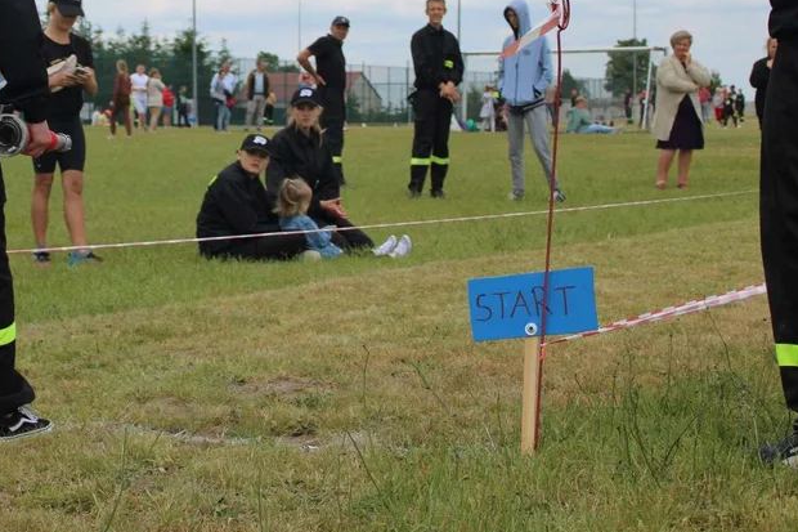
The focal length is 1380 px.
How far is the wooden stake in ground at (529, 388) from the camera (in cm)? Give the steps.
Edge pixels: (532, 336), (528, 455)
Physical size ~ 35.2 cm
Size in the image = sqrt((532 - 528)**2 + (455 - 336)**2) = 119 px
Distance from the camera = focal length * physical size / size in the image = 1380 * 35.2 / 119 = 408.2 cm
